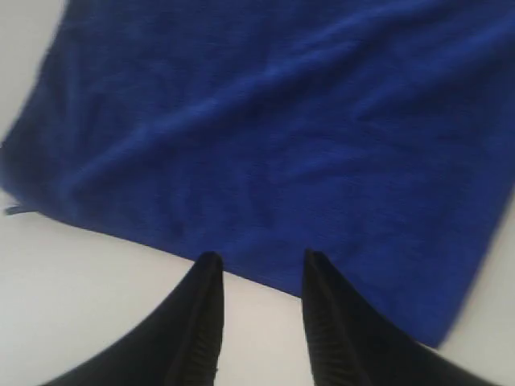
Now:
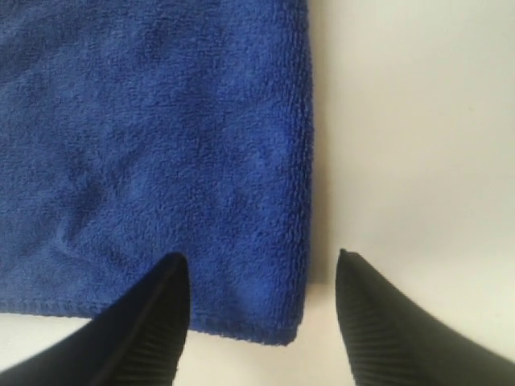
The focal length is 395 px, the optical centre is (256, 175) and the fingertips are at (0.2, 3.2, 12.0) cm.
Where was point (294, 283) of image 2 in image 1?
[448, 323]
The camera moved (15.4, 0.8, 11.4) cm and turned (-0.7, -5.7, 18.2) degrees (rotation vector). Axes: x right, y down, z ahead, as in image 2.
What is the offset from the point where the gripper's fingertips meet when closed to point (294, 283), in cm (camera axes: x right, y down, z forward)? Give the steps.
In image 1: (448, 323)
Lens distortion: small
With the camera's turn undone = (448, 323) rotated by (0.7, 5.7, -18.2) degrees = (537, 249)
Disparity in x = 537 − 294 = 243 px
Pixels from centre = 537 − 256 = 281 px
Depth = (focal length × move right − pixels from centre × move ahead) / disparity = (395 × 15.4 − 281 × 11.4) / 243 = (6083 − 3203.4) / 243 = 2879.6 / 243 = 11.9 cm
Right of the camera = (x − centre x) × depth / focal length = (294 − 256) × 11.9 / 395 = 1.1 cm
Down from the camera = (y − centre y) × depth / focal length = (283 − 175) × 11.9 / 395 = 3.3 cm
From the fingertips = (right, down, depth) − fingertips = (1.1, 3.3, 11.9) − (0.2, 3.2, 12.0) = (0.9, 0.1, -0.1) cm
Between the fingers? yes
